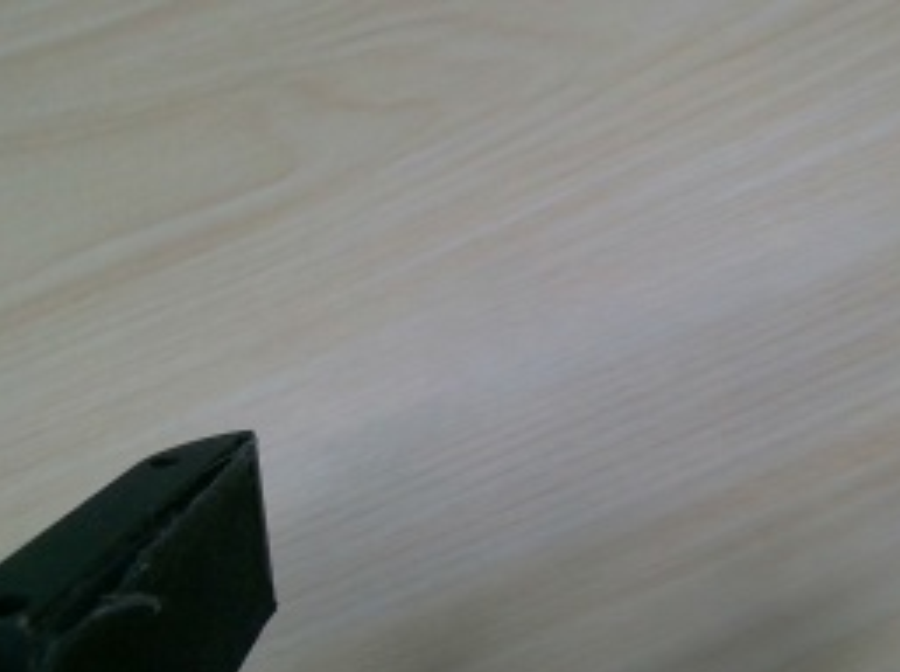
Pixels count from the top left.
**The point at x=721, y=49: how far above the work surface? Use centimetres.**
0.0 centimeters.

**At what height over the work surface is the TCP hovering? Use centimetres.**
1.6 centimeters.

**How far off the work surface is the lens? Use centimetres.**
12.6 centimeters.

